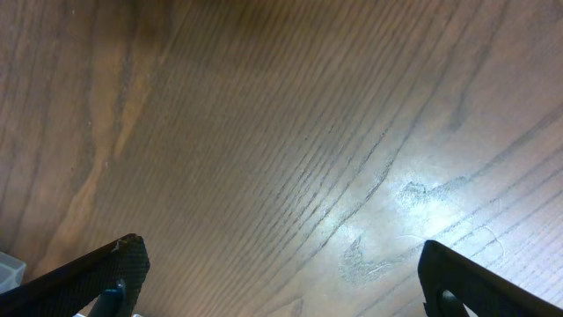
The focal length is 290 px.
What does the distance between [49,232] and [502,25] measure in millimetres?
353

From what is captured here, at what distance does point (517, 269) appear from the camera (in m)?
0.213

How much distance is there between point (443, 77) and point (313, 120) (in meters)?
0.082

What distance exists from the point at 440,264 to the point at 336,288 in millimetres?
168

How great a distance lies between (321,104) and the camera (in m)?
0.182

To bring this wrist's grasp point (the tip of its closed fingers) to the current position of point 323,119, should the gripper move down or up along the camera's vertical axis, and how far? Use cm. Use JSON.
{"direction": "up", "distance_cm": 5.9}

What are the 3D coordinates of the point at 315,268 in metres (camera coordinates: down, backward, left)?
(0.088, -0.226, -0.029)

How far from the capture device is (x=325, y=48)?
6.71 inches

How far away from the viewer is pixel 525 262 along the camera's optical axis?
0.690 ft

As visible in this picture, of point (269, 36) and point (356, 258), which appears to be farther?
point (356, 258)

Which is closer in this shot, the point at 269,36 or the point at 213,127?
the point at 269,36

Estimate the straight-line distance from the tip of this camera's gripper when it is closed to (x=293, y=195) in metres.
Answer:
0.111

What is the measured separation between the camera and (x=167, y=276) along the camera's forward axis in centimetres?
24.1

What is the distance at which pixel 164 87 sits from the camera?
7.31 inches

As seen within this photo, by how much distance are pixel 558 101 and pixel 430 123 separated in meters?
0.074

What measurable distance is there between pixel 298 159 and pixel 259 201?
4.3 cm

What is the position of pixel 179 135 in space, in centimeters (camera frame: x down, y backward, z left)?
(-1.5, -19.6, 6.8)

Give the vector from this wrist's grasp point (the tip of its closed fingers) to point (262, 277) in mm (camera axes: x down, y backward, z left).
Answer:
(64, -139, 13)

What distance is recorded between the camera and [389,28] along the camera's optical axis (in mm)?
164

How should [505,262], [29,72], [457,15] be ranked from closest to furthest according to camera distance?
1. [457,15]
2. [29,72]
3. [505,262]

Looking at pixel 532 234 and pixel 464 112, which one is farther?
pixel 532 234

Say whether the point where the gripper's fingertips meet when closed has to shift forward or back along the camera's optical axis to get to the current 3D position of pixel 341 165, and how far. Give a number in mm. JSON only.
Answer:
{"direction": "forward", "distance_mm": 100}

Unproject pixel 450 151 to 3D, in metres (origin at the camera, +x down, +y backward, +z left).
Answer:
(-0.004, -0.186, -0.113)

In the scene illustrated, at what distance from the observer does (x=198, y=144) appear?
197 mm

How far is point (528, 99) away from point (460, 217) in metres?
0.086

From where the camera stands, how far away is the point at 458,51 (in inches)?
6.52

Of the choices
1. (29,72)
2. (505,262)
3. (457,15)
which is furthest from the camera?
(505,262)
